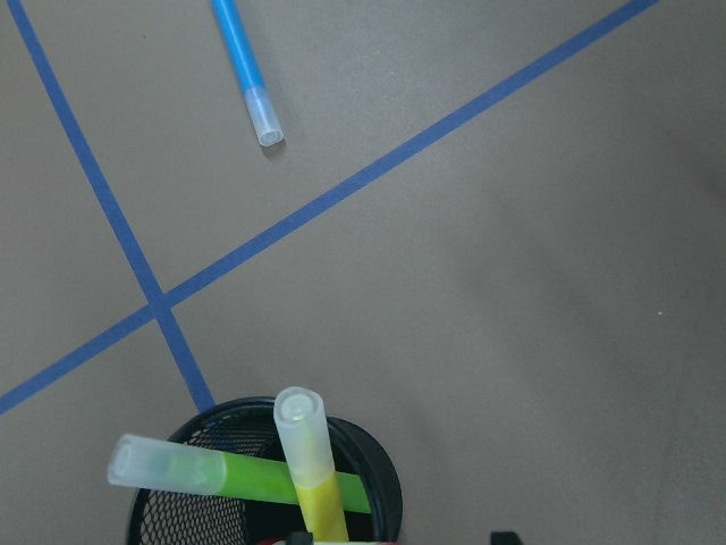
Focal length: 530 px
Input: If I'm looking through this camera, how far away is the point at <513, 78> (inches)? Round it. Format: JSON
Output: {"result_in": 12}
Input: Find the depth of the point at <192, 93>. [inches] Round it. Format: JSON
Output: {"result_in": 14}
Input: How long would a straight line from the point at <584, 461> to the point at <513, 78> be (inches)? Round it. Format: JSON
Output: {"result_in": 9}
